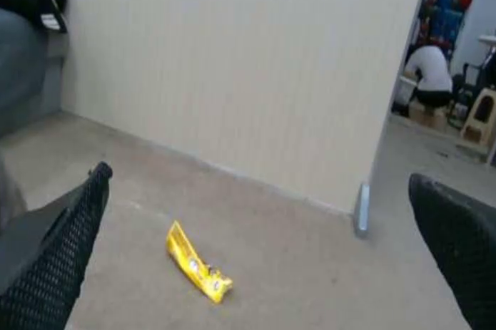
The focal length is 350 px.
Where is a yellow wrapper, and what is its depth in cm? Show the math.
Pixel: (213, 283)
Opposite edges: (168, 233), (223, 293)
Size in pixels = sqrt((223 - 168)**2 + (293 - 233)**2) = 81 px
Real size ~ 18.1 cm
Depth = focal length * real size / size in pixels = 350 * 18.1 / 81 = 78.2 cm
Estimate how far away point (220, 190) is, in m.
1.21
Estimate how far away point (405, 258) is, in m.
1.16
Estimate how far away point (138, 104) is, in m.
1.35
